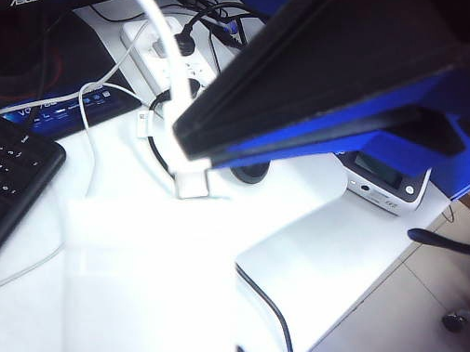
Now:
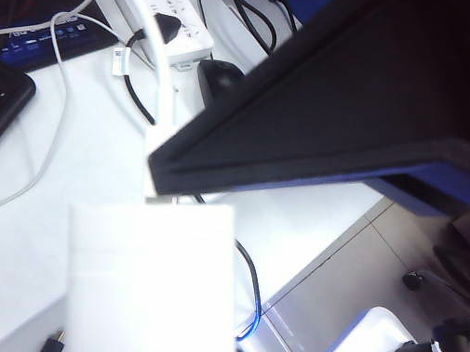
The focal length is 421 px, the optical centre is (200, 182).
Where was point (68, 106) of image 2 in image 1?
[96, 169]
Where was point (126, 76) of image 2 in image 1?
[150, 137]
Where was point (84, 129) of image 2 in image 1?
[111, 190]
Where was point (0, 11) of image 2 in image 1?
[32, 85]
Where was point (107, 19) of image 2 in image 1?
[131, 85]
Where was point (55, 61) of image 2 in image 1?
[83, 128]
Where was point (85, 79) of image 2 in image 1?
[111, 142]
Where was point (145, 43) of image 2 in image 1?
[167, 103]
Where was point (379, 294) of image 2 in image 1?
[418, 338]
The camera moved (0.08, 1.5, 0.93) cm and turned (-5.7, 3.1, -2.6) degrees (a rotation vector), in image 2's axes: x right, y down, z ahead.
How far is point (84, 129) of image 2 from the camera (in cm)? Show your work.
Match in image 1: (111, 190)
Lens distortion: small
With the camera's turn undone = (111, 190) rotated by (5.7, -3.1, 2.6) degrees = (87, 143)
Disparity in y = 143 − 129 = 14 px
Pixels from centre = 143 − 182 = -39 px
Depth = (focal length × move down − pixels from centre × move ahead) ÷ disparity = (421 × 1.5 − (-39) × 0.93) ÷ 14 = (631.5 − (-36.27)) ÷ 14 = 667.77 ÷ 14 = 47.7 cm
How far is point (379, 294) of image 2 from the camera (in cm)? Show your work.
Match in image 1: (418, 338)
Lens distortion: small
With the camera's turn undone = (418, 338) rotated by (5.7, -3.1, 2.6) degrees = (378, 297)
Disparity in y = 297 − 294 = 3 px, too small to triangulate
Depth ≈ 146.8 cm
